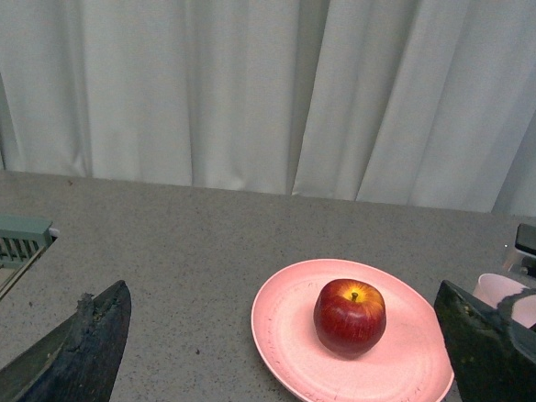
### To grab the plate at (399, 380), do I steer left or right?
The plate at (399, 380)? right.

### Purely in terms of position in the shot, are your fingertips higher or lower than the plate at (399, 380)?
In the shot, the fingertips appear higher than the plate at (399, 380).

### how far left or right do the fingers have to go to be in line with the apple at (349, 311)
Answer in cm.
About 9.6 centimetres right.

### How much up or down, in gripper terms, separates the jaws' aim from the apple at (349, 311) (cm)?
I'd say 19.5 centimetres down.

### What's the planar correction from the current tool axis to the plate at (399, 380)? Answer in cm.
Move the gripper 15.5 centimetres right and 27.0 centimetres down.

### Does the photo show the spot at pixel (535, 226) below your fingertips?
No.

